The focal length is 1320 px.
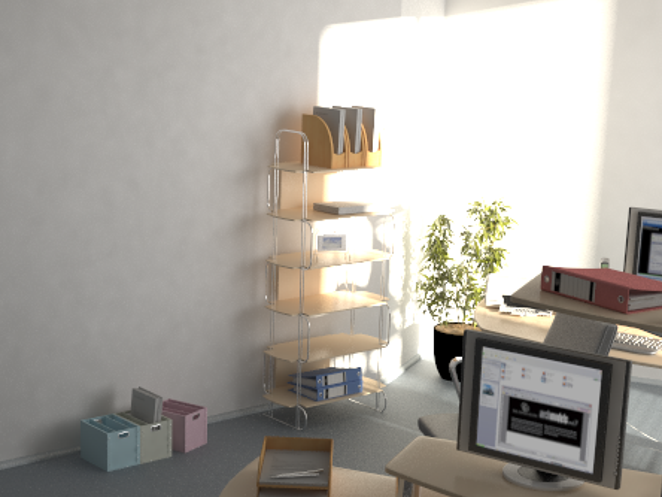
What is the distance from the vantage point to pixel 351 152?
694cm

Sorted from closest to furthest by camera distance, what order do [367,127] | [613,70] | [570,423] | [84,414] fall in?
[570,423], [84,414], [367,127], [613,70]

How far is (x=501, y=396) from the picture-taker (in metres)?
3.84

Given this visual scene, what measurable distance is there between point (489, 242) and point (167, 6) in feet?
8.25

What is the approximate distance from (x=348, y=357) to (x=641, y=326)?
4396mm

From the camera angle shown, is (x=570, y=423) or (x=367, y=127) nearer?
(x=570, y=423)

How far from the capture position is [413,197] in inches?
317

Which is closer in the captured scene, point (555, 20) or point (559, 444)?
point (559, 444)

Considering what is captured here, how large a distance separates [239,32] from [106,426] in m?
2.09

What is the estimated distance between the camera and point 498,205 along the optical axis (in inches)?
308

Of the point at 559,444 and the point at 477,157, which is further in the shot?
the point at 477,157

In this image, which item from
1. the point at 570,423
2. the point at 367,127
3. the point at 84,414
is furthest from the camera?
the point at 367,127

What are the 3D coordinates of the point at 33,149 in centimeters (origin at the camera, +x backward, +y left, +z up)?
(-614, 137, 45)

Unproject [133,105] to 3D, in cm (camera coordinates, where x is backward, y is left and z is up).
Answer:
(-645, 95, 69)

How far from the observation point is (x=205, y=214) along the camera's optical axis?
6.83 meters

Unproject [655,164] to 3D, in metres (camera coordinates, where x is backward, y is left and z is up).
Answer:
(-7.88, -1.92, 0.49)

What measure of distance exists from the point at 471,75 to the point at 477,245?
44.7 inches

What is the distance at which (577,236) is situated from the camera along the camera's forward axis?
8126 millimetres

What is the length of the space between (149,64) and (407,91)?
1.83 m

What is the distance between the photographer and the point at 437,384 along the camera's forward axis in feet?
26.0

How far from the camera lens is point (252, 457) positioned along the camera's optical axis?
6.54m

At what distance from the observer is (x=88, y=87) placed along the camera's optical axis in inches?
247

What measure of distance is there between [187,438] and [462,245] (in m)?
2.32
